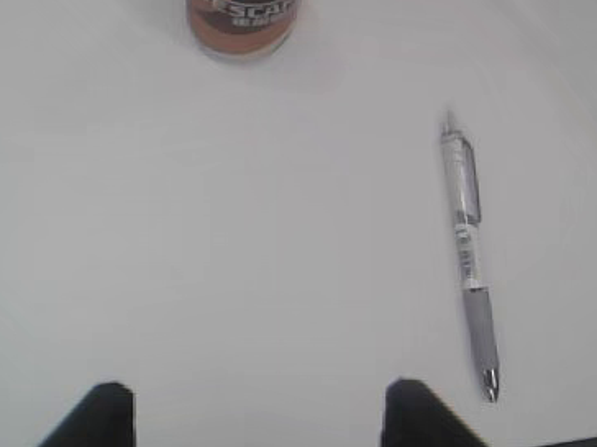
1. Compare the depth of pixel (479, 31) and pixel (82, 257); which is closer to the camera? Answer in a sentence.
The nearer to the camera, of pixel (479, 31) and pixel (82, 257), is pixel (82, 257).
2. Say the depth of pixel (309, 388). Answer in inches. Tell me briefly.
Along the camera's viewing axis, pixel (309, 388) is 15.5 inches out.
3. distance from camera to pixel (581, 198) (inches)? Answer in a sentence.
The distance from the camera to pixel (581, 198) comes out to 17.2 inches.
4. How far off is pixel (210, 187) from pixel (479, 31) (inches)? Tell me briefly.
The distance from pixel (479, 31) to pixel (210, 187) is 6.8 inches.
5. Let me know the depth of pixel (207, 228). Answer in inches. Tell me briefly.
The distance between the lens and pixel (207, 228) is 15.8 inches.
